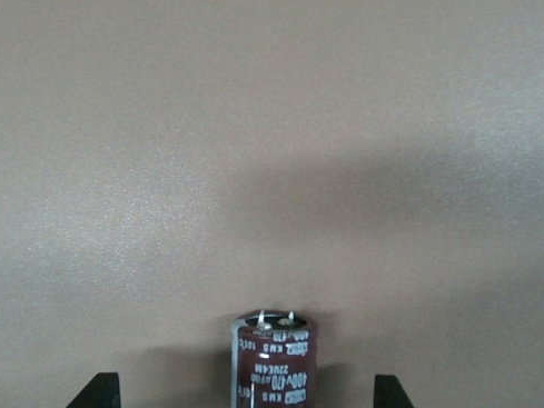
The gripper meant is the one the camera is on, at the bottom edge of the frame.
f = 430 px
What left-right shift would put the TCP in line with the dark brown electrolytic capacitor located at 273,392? right 0.010 m
